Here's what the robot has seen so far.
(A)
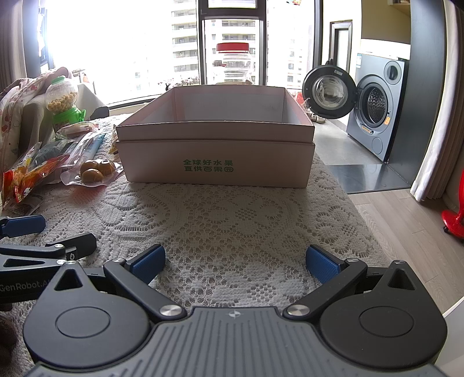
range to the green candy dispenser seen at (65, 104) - 32.8 centimetres
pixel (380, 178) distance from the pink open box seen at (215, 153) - 139.2 centimetres
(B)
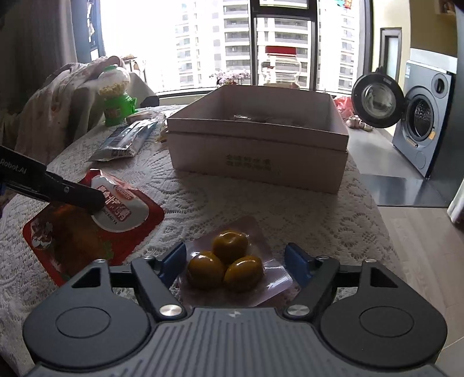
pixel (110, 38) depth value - 193.5 centimetres
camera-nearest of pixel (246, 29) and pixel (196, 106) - pixel (196, 106)
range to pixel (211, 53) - 211.2 centimetres
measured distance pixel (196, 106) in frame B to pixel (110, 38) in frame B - 300.5 centimetres
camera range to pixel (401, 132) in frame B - 136.0 centimetres
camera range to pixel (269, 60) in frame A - 208.9 centimetres
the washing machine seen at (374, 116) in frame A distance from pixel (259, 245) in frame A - 176.7 centimetres
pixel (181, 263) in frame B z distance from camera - 11.7 centimetres
